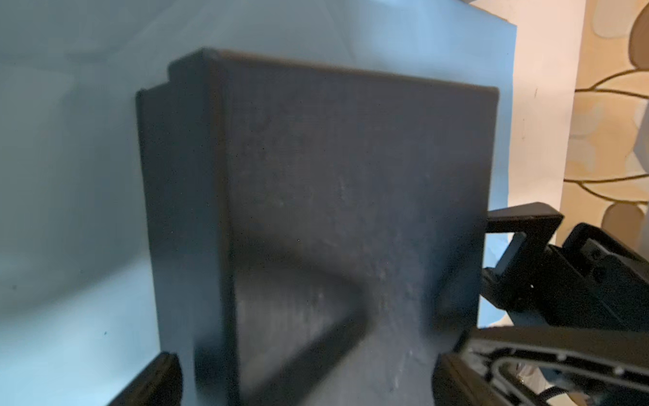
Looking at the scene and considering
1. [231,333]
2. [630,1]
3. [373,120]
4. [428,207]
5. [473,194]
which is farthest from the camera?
[630,1]

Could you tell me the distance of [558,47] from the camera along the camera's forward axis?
1.378 feet

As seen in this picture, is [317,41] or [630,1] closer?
[317,41]

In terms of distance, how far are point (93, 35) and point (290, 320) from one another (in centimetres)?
10.8

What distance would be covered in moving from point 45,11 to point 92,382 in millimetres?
122

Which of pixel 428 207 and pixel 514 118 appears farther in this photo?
pixel 514 118

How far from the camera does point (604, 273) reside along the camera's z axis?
0.597ft

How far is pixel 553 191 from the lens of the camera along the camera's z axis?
1.664 ft

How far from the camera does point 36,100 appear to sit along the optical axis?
0.10 metres

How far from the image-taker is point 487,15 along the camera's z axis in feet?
0.92

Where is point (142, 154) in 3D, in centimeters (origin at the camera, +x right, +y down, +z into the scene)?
(-6.7, -1.7, 11.5)

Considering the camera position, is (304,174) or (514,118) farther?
(514,118)

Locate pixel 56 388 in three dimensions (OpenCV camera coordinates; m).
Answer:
(-0.096, 0.062, 0.113)

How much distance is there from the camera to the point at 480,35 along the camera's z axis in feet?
0.92

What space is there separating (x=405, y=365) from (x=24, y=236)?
13.6cm

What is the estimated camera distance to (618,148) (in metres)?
0.53

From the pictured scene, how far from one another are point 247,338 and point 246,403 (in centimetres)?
1.6

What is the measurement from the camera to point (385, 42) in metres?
0.20

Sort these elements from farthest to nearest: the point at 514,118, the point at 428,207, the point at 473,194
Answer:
the point at 514,118, the point at 473,194, the point at 428,207

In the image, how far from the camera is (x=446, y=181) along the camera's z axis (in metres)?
0.12

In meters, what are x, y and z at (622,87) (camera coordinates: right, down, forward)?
(0.459, -0.169, 0.511)

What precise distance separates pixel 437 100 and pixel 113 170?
0.12 m

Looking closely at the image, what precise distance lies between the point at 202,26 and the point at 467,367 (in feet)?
0.47
